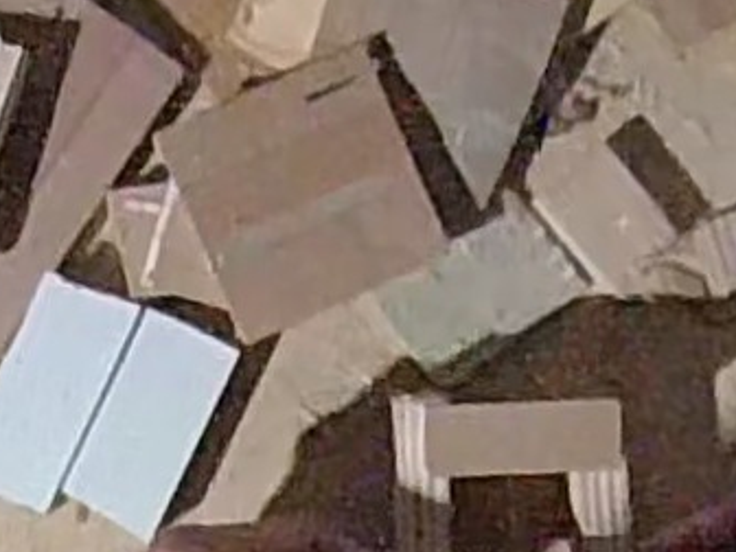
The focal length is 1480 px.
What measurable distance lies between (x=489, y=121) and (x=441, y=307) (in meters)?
0.071

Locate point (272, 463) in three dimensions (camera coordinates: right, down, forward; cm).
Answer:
(-3.6, 7.1, 55.7)

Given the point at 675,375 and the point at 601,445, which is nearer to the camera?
the point at 601,445

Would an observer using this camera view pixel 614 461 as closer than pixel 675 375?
Yes

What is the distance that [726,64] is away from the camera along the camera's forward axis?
0.562m

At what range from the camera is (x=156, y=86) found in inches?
21.24

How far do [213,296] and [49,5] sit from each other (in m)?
0.121

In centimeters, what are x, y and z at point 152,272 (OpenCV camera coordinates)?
(-7.8, -0.1, 53.5)

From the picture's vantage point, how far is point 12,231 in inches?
21.28

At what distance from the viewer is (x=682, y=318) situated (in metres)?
0.562

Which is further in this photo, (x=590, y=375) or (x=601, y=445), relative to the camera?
(x=590, y=375)

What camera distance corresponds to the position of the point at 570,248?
0.559m

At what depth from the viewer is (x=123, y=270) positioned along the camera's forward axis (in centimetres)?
54.0

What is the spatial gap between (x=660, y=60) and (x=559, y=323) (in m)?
0.105

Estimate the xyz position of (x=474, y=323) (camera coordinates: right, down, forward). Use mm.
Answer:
(40, 18, 556)

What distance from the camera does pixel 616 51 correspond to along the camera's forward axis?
56.0 centimetres

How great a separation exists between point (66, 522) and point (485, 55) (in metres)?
0.232

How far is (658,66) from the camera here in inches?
22.09

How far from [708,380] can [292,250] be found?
6.54 inches

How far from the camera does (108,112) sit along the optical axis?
1.767 ft

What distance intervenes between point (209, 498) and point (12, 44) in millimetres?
180
